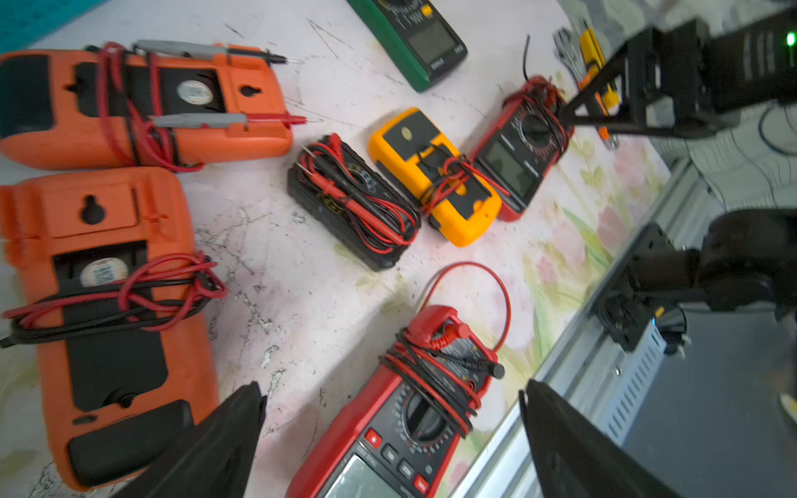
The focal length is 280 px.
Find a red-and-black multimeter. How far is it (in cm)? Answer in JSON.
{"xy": [524, 144], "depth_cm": 32.9}
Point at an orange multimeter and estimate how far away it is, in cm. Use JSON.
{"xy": [128, 382], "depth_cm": 16.1}
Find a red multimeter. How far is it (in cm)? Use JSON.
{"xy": [383, 452], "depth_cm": 18.8}
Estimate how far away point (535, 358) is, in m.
0.31
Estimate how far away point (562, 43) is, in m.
0.45
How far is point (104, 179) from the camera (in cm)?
16.9
